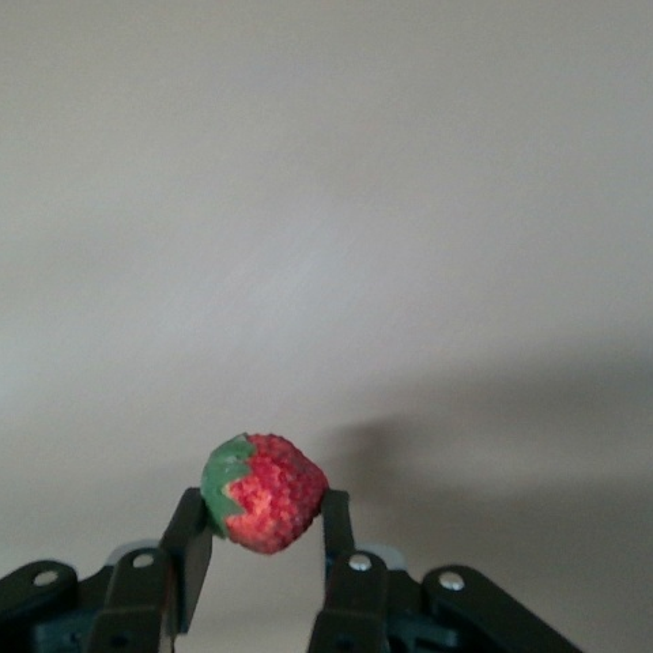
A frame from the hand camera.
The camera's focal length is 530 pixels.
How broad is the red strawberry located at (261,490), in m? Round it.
0.04 m.

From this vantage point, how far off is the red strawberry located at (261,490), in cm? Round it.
14 cm.

